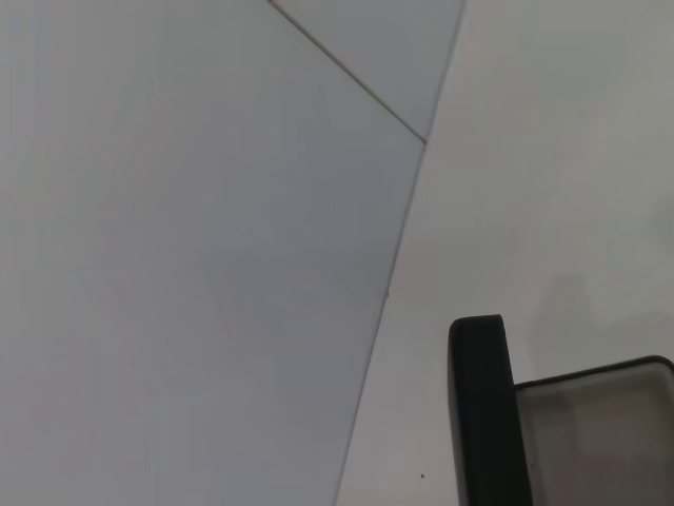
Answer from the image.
Q: Give the depth of the point at (363, 245) relative to the camera. (Unit: m) Just the number.
A: 0.493
Q: Distance of the point at (248, 417) from camera < 0.9 m? Write 1 for yes and 0 for no.
A: 1
Q: From this vantage point, how far off is the point at (605, 205)? (Unit: m) Just the number.
A: 0.411
Q: distance camera the point at (260, 483)
(Unit: m) Just the number.
A: 0.407
Q: Guess how far the point at (274, 312) is from the lens. (Unit: m) Just the number.
A: 0.424
